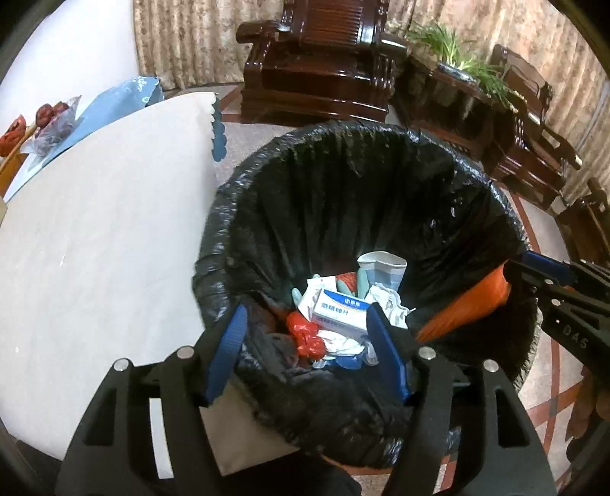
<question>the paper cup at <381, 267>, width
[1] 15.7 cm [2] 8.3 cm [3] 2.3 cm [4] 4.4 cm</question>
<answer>2</answer>
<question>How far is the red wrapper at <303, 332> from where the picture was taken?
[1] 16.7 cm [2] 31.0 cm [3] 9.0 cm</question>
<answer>2</answer>
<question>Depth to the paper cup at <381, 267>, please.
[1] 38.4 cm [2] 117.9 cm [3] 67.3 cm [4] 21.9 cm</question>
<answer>1</answer>
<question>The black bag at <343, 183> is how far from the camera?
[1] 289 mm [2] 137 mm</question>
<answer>1</answer>
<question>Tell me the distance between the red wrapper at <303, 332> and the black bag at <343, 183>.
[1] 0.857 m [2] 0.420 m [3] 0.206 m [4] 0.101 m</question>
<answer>3</answer>
